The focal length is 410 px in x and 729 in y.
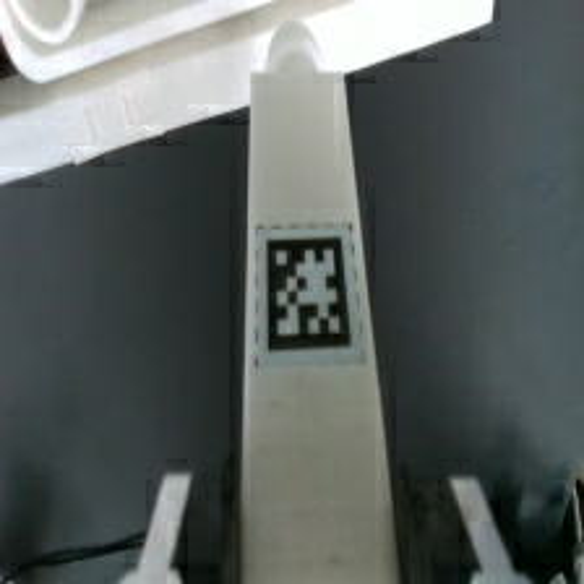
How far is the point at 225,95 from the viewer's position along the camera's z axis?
0.21 m

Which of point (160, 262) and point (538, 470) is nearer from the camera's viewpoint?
point (160, 262)

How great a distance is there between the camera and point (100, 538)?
42.0 cm

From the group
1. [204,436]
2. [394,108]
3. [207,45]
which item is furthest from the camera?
[204,436]

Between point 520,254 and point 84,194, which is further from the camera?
point 520,254

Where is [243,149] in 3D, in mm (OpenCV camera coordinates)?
(-33, -49, 259)

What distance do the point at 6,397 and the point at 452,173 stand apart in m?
0.35

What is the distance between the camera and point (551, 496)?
1.448 ft

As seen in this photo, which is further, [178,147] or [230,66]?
[178,147]

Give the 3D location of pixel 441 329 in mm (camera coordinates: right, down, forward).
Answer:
(117, 19, 332)

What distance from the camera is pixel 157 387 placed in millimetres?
338

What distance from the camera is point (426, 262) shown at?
30.3cm

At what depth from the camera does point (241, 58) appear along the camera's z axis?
0.675ft

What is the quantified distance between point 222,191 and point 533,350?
26.8 centimetres

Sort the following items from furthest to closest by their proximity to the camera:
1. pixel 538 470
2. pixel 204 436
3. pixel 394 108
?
pixel 538 470, pixel 204 436, pixel 394 108

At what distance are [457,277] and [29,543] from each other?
0.43 meters

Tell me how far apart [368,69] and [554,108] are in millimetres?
121

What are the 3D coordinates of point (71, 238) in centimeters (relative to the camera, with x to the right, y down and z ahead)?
(-15.0, -1.8, 27.7)

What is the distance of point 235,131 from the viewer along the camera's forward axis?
0.25 meters

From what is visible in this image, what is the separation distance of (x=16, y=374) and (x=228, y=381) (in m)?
0.16

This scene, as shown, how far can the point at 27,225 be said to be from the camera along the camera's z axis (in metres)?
0.27

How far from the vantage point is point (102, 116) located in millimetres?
212

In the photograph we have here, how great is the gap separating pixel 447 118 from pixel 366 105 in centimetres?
5.2
